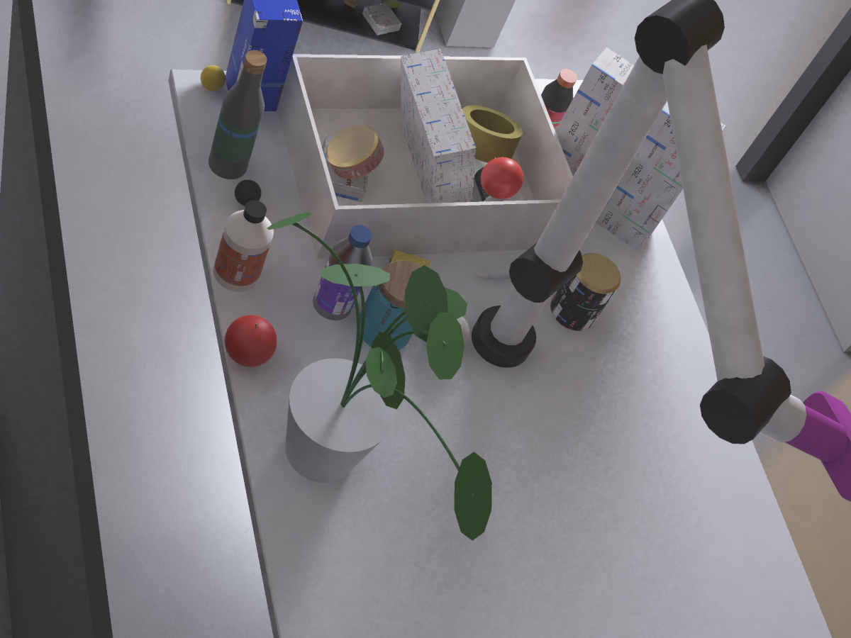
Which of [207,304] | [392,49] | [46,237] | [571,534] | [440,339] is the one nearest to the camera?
[440,339]

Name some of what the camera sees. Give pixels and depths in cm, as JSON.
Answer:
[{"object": "can", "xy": [586, 293], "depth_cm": 201.2}, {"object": "box", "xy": [269, 37], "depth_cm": 202.1}]

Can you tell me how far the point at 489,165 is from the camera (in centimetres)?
206.6

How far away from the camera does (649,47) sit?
152.6cm

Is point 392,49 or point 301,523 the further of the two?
point 392,49

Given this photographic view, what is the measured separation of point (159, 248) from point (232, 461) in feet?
1.822

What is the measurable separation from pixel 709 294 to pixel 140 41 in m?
2.256

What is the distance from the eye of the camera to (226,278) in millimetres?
1928

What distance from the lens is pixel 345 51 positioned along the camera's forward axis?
358.7 centimetres

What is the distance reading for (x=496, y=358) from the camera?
1989 millimetres

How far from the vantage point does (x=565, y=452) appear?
1957 mm

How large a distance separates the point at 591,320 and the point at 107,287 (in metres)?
1.302

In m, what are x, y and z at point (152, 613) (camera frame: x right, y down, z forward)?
(-0.519, 0.561, 2.583)

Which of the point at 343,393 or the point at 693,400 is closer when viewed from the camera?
the point at 343,393

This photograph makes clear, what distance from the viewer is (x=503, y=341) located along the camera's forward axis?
198.7 centimetres

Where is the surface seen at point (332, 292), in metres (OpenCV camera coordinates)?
(-0.131, -0.038, 1.918)

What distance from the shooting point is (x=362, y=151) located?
204.0 cm

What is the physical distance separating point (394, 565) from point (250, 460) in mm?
236
